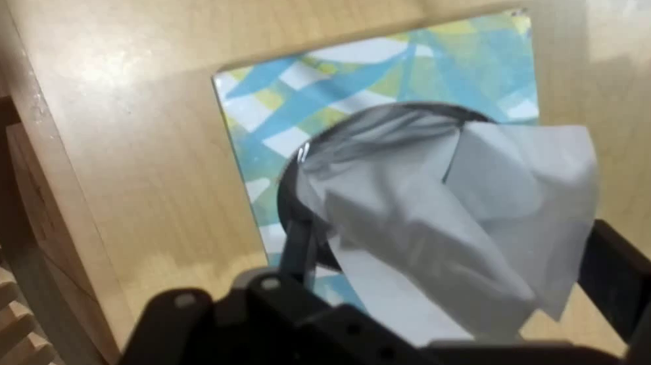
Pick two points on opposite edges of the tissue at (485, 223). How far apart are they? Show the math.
Real size ≈ 8.5 cm
Opposite edges: (326, 223), (592, 223)
Size in the image = 592 - 326 = 266 px
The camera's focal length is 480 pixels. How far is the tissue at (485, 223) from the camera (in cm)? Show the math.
Distance = focal length * real size / size in the image = 480 * 8.5 / 266 = 15.3 cm
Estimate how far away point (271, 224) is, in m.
0.182
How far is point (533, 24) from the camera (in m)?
0.288
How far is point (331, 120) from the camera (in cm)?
17.0
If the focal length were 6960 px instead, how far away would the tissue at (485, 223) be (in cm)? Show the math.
Distance = focal length * real size / size in the image = 6960 * 8.5 / 266 = 222.4 cm
